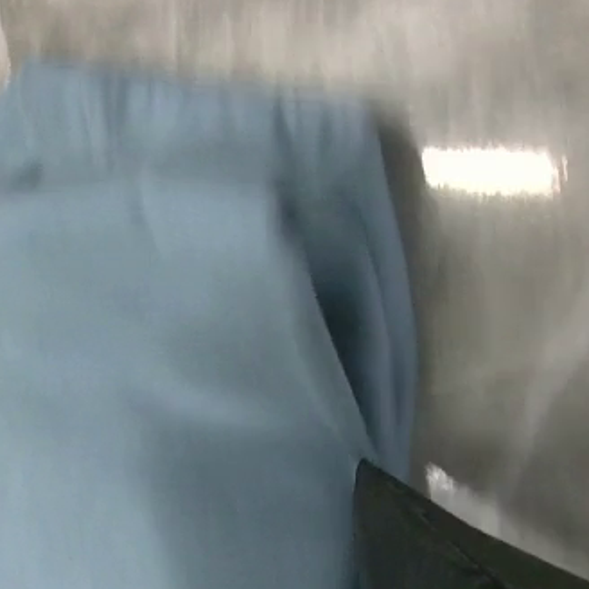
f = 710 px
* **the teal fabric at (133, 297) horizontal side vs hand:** left
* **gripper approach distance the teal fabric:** 4.9 centimeters
